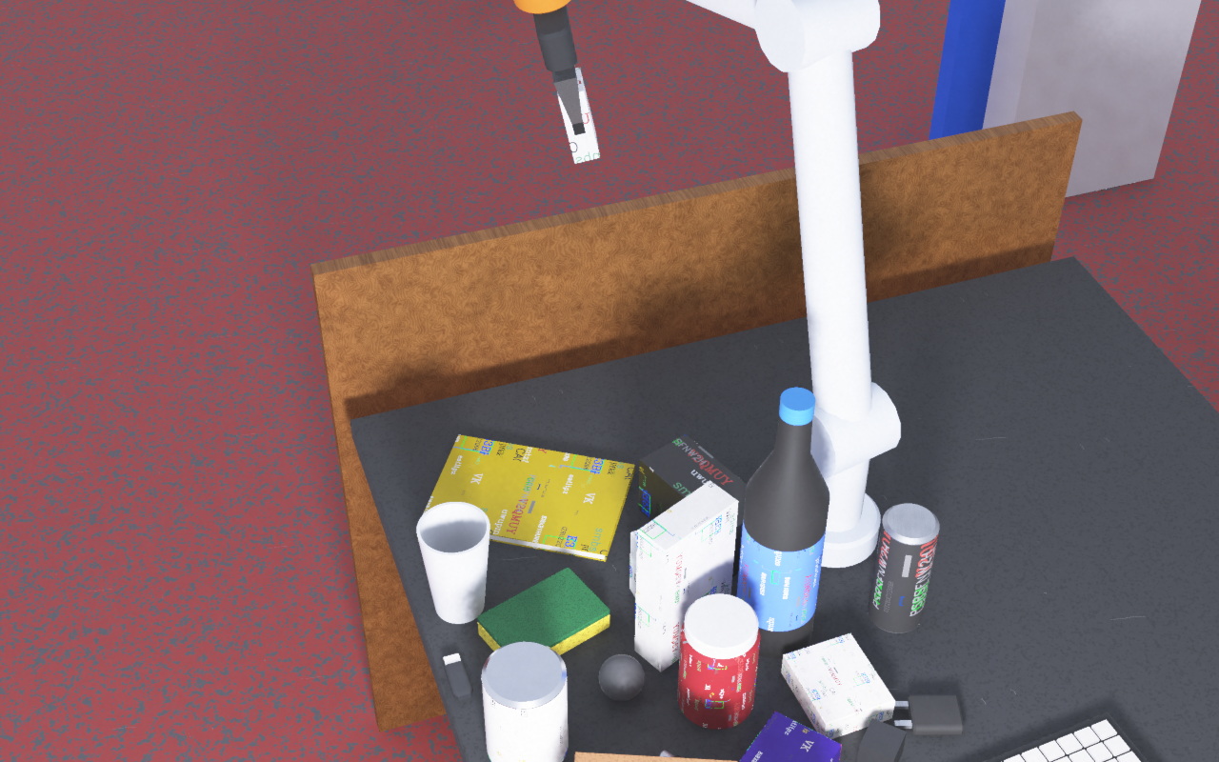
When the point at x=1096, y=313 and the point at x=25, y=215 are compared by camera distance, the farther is the point at x=25, y=215.
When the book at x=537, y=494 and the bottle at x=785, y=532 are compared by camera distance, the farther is the book.
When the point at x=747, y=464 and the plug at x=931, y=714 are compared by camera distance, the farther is the point at x=747, y=464.
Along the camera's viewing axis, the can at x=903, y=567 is 1.54 m out.
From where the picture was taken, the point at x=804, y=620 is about 1.56 m away.
